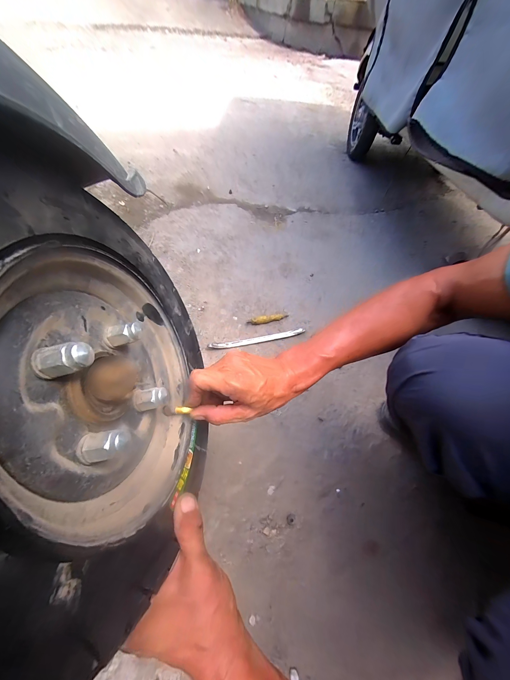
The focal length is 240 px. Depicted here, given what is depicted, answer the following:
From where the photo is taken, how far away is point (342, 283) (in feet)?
2.736

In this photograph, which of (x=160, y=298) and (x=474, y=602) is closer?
(x=160, y=298)

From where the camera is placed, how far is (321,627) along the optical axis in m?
0.393

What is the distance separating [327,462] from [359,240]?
0.889 m

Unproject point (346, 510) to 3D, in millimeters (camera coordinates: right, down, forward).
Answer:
(186, 347, 486)

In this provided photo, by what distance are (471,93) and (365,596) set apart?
113.9cm

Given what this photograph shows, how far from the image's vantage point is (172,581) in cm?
20.3

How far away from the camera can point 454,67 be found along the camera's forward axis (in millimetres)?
594

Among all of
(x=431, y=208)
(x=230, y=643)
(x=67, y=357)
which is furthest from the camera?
(x=431, y=208)

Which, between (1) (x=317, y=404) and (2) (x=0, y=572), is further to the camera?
(1) (x=317, y=404)

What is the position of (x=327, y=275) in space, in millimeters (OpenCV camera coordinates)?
(258, -232, 854)

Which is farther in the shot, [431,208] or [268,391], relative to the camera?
[431,208]

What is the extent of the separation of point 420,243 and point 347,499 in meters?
1.026

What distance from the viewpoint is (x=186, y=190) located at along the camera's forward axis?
3.714ft

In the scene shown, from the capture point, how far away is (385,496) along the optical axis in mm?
502

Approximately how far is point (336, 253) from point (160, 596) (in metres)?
0.996

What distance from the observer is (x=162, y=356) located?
29.9 centimetres

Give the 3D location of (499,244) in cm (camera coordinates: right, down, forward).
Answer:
(64.4, -25.3, 63.0)

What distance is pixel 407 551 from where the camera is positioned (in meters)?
0.455

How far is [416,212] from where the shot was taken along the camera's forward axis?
1.153 m

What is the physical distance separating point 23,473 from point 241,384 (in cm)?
17.2

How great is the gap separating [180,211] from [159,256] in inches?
11.82

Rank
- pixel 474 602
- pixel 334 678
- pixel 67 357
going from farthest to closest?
pixel 474 602 → pixel 334 678 → pixel 67 357
